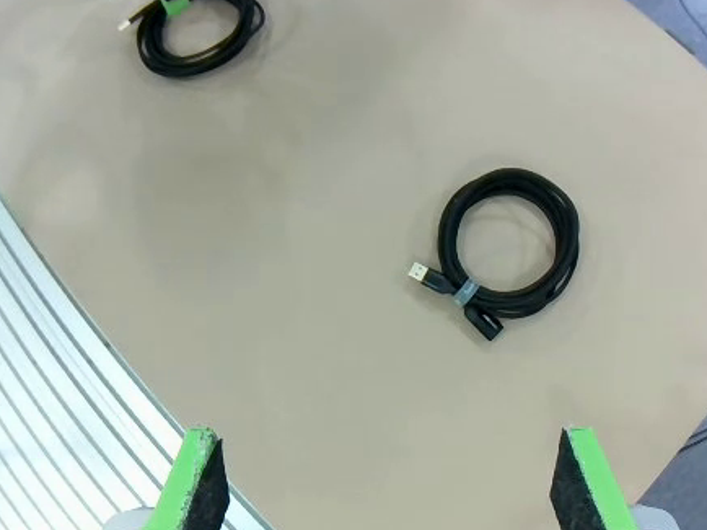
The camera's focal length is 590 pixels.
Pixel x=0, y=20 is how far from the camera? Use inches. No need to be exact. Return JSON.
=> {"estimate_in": 23}
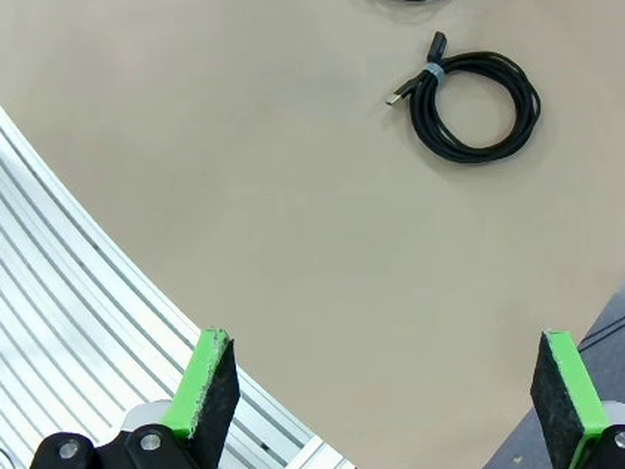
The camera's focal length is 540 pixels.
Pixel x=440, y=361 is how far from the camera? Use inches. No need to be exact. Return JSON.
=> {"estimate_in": 18}
